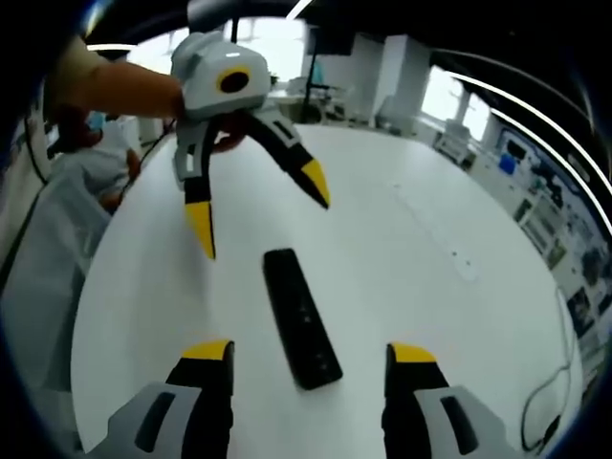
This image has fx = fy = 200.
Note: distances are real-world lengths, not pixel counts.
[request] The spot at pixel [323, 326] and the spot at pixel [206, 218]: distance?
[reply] Best guess: 14.0 cm.
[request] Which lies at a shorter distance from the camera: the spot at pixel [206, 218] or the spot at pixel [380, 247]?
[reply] That would be the spot at pixel [206, 218].
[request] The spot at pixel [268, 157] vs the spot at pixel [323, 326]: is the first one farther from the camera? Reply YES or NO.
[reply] YES
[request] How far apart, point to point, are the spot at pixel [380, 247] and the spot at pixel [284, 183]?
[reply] Somewhere around 20.5 cm.
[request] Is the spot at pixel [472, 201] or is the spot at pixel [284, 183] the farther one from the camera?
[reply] The spot at pixel [472, 201] is more distant.
